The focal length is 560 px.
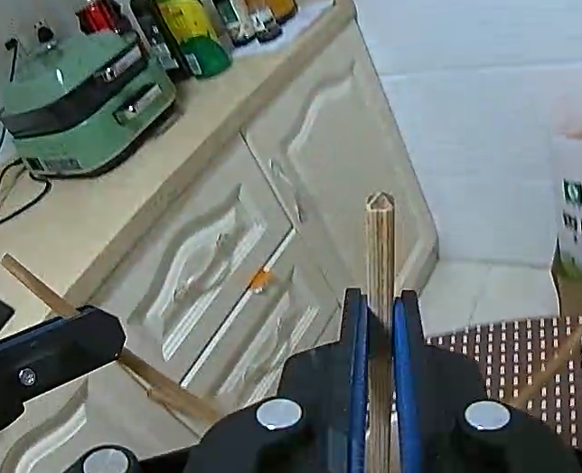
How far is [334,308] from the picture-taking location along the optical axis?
44.00 inches

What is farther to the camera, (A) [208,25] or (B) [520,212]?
(B) [520,212]

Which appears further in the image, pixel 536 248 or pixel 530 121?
pixel 536 248

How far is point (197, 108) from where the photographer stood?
919 millimetres

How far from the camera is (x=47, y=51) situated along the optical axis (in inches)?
35.65

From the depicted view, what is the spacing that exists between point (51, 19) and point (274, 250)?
0.746m

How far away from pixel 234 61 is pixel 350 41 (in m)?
0.242

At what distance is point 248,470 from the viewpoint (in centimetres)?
6.8

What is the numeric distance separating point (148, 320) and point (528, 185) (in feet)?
2.779

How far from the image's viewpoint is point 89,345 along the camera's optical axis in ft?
0.558

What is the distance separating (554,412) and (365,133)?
33.39 inches

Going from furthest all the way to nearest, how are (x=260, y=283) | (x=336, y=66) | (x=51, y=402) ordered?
(x=336, y=66) → (x=260, y=283) → (x=51, y=402)

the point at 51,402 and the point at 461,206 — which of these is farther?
the point at 461,206

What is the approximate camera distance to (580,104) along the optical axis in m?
0.931

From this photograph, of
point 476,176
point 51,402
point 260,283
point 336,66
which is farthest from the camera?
point 476,176

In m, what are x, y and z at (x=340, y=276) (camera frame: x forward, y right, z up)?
(1.125, 0.098, -0.081)

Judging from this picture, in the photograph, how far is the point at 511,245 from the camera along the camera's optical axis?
51.56 inches

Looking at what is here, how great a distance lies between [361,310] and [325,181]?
96.3 centimetres

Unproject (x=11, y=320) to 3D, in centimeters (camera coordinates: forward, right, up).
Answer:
(67.0, -37.3, -11.9)

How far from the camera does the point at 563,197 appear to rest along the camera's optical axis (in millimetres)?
934

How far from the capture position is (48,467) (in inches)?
25.86

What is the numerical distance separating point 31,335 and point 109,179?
73.9cm

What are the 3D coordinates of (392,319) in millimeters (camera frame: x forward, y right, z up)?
(109, 20, -17)
